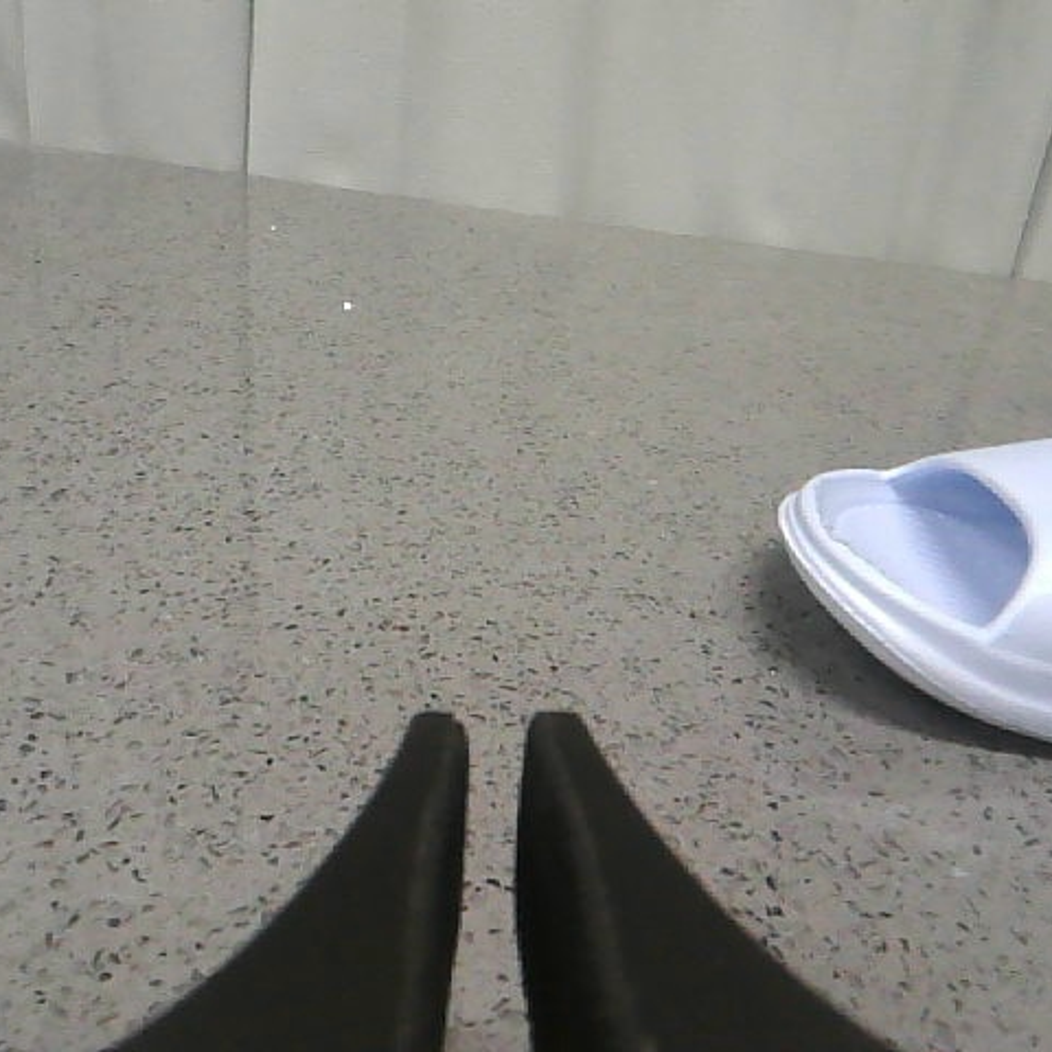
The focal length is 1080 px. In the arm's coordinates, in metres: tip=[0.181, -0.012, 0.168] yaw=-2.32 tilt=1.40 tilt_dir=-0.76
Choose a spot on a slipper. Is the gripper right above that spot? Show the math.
Slipper: pixel (1022, 579)
Spot straight below the gripper: below the picture
Error right in the picture ≈ 0.125 m
Error up in the picture ≈ 0.117 m
Picture right, in the arm's axes = (cos(yaw), sin(yaw)) = (cos(-2.32), sin(-2.32)) = (-0.681, -0.732)
Picture up, in the arm's axes = (-sin(yaw), cos(yaw)) = (0.732, -0.681)
Move = error right × picture right + error up × picture up = 0.125 × (-0.681, -0.732) + 0.117 × (0.732, -0.681) = (0.001, -0.171) m
Goal = tip + move = (0.181, -0.012) + (0.001, -0.171) = (0.182, -0.183) m
Length of the move = √(0.001² + (-0.171)²) = 0.171 m
Lined up (within 0.02 m)? 0.171 ≥ 0.02, so no
